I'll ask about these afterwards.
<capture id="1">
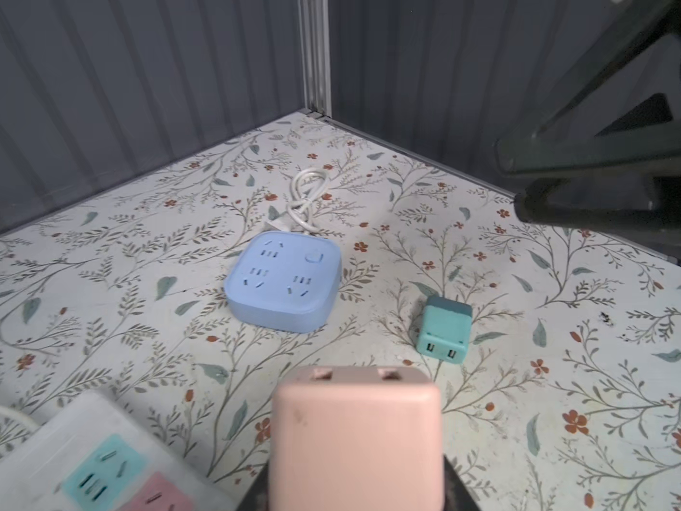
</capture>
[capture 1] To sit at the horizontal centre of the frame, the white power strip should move right.
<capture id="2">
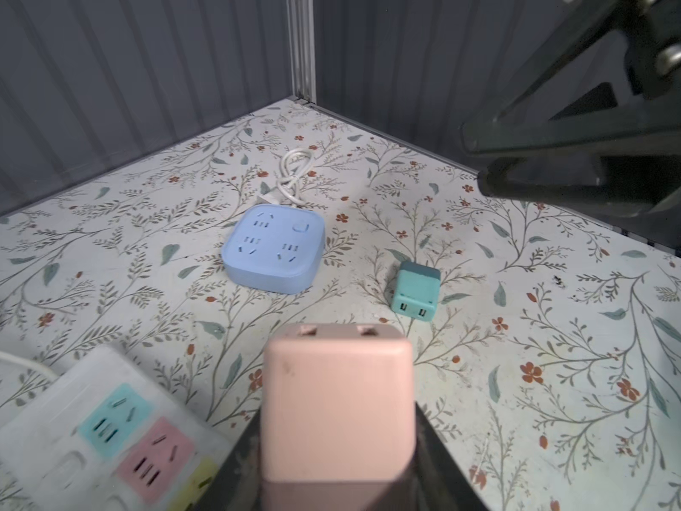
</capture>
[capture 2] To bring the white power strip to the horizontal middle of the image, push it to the right.
